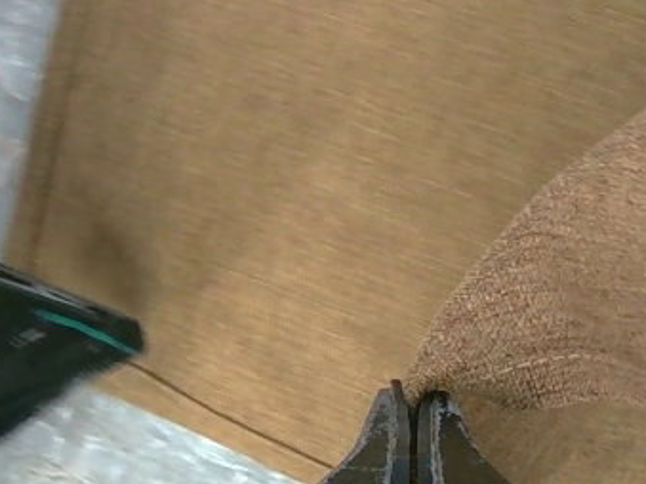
(1) Pixel <448, 406> and pixel <433, 168>: which of them is farther from the lens?
Solution: pixel <433, 168>
(2) Can you tell me whether pixel <16, 122> or pixel <0, 286> is closer to the camera?
Solution: pixel <0, 286>
(3) Pixel <448, 406> and pixel <444, 252>: distance? Answer in inches.
Solution: around 5.2 in
